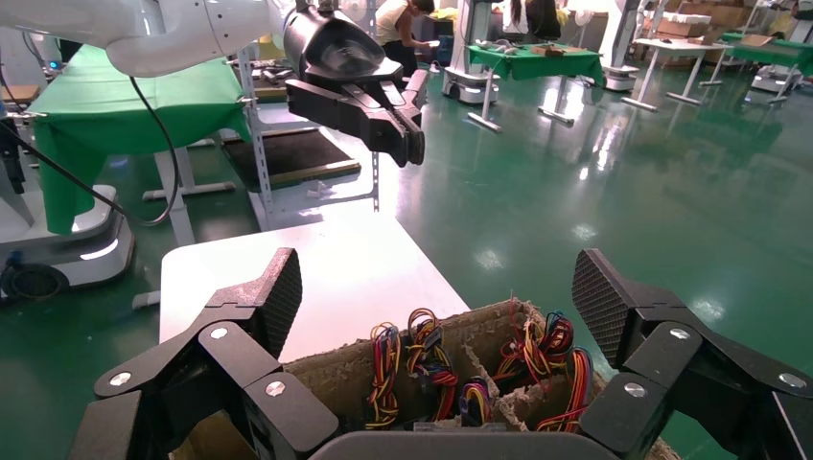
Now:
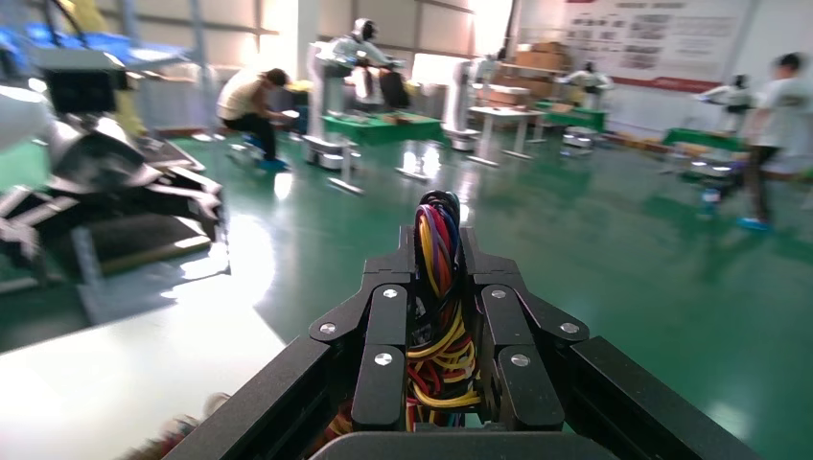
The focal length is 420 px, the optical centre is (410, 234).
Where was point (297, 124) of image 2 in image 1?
[437, 54]
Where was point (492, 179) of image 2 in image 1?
[645, 125]
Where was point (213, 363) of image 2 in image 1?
[373, 278]
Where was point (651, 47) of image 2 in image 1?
out of view
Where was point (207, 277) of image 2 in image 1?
[354, 199]
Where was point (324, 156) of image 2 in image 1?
[464, 89]
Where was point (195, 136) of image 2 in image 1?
hidden
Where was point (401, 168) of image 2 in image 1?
[542, 106]
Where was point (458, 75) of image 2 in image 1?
[623, 0]
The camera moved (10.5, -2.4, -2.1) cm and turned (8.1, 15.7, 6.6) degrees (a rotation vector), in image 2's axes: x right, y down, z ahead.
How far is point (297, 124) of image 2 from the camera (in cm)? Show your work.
Match in image 1: (437, 54)
Lens distortion: small
Corrected for the turn = (437, 54) rotated by (-8.1, -15.7, -6.6) degrees = (305, 122)
Parallax in x = 305 − 297 = 8 px, too small to triangulate
Depth by eye ≈ 500.6 cm
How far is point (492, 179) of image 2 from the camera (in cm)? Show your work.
Match in image 1: (645, 125)
Lens distortion: small
Corrected for the turn = (645, 125) rotated by (-8.1, -15.7, -6.6) degrees = (498, 178)
Parallax in x = 498 − 492 = 6 px, too small to triangulate
Depth by eye ≈ 484.8 cm
